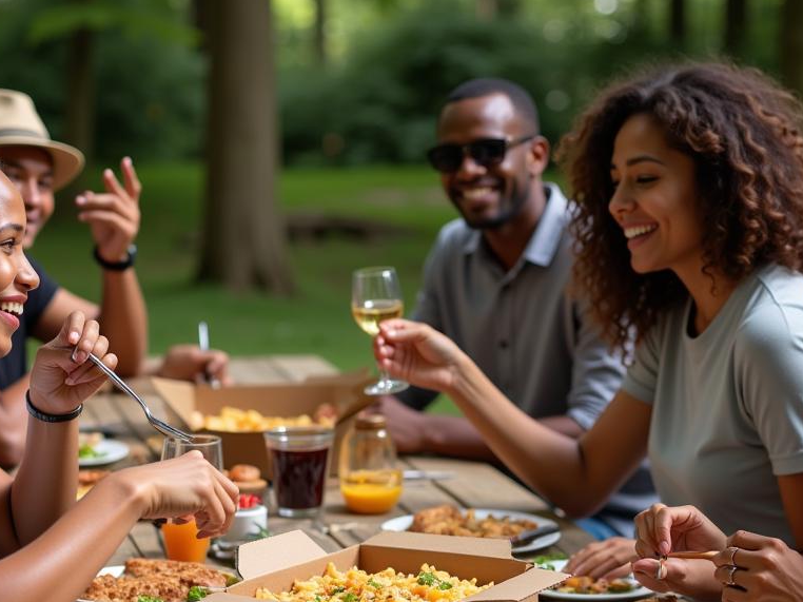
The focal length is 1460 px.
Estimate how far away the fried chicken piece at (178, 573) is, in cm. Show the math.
Opposite edges: (124, 567), (233, 578)
Physical size ≈ 21.5 cm
Apparent size = sqrt((233 - 124)^2 + (578 - 567)^2) = 110 px
Distance from the camera = focal length * physical size / apparent size = 1460 * 21.5 / 110 = 285.4 cm
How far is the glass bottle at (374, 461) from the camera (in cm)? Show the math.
Opposite edges: (363, 409), (374, 515)
Physical size ≈ 26.0 cm
Apparent size = sqrt((374 - 363)^2 + (515 - 409)^2) = 107 px
Distance from the camera = focal length * physical size / apparent size = 1460 * 26.0 / 107 = 354.8 cm
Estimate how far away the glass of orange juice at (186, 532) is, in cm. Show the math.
Opposite edges: (192, 435), (191, 563)
Physical size ≈ 27.1 cm
Apparent size = sqrt((192 - 191)^2 + (563 - 435)^2) = 128 px
Distance from the camera = focal length * physical size / apparent size = 1460 * 27.1 / 128 = 309.1 cm
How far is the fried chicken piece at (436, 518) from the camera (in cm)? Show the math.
Opposite edges: (411, 522), (460, 524)
Physical size ≈ 11.2 cm
Apparent size = sqrt((460 - 411)^2 + (524 - 522)^2) = 49 px
Distance from the camera = focal length * physical size / apparent size = 1460 * 11.2 / 49 = 333.7 cm
